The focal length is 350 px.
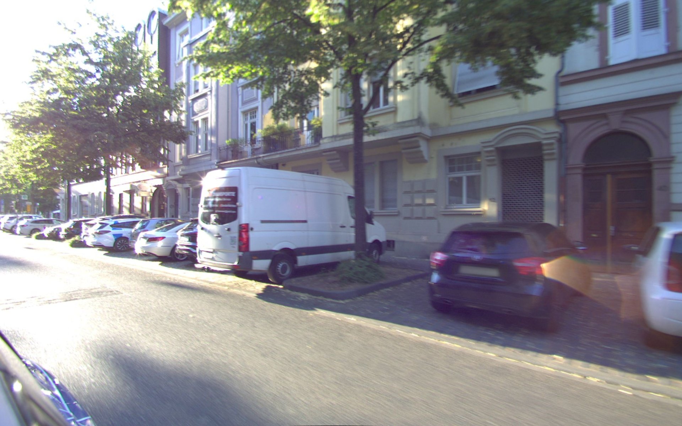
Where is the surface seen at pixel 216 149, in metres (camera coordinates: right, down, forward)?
(-6.91, -3.51, 20.50)

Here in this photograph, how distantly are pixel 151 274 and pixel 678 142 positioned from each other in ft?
45.6

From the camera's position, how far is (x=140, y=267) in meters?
11.5

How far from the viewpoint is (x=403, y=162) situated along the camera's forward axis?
13243 millimetres

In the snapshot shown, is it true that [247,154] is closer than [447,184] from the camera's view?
No

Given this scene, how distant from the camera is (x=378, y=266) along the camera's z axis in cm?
825

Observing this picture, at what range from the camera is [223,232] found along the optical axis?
7.60 meters

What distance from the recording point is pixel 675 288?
12.5ft

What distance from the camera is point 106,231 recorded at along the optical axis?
15.6m

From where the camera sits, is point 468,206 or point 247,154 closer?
point 468,206

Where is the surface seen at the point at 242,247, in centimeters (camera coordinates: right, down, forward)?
(-194, 72, 734)

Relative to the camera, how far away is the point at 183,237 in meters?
10.9

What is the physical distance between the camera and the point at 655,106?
8.57 m

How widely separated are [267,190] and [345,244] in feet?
9.45

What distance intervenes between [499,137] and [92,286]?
1140cm

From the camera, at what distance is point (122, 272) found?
10.5m

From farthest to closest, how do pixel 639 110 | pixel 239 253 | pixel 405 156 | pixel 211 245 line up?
pixel 405 156
pixel 639 110
pixel 211 245
pixel 239 253

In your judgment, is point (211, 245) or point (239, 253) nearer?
point (239, 253)

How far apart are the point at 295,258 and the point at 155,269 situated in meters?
5.21

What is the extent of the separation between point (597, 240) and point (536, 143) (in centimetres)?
304

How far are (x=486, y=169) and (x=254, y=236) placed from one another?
7712 mm

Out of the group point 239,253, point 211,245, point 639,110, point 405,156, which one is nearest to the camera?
point 239,253

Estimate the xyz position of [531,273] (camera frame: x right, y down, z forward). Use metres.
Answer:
(2.52, 0.78, 4.56)
